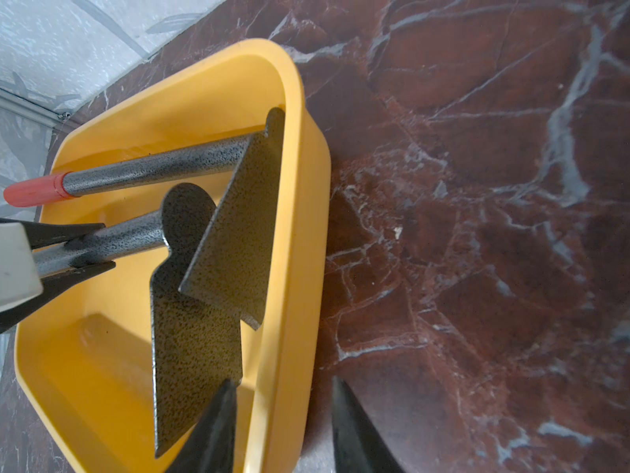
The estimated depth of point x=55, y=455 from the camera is 31.3 cm.
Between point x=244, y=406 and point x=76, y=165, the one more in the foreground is point x=244, y=406.
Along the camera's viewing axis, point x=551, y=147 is 13.6 cm out.
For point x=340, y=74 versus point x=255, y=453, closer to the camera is point x=255, y=453.
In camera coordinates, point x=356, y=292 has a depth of 16.5 cm.
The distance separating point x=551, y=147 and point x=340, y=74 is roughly 12.7 cm.
